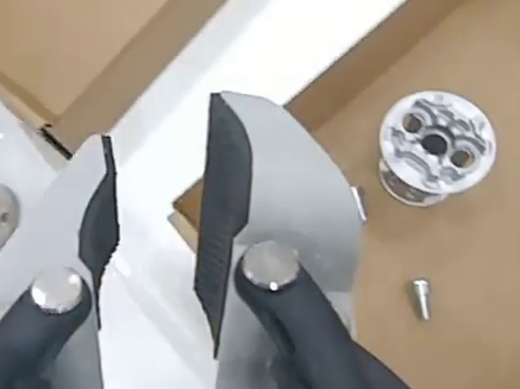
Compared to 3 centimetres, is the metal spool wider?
yes
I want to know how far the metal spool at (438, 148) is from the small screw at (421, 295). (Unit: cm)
8.4 centimetres
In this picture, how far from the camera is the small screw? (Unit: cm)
32.0 centimetres
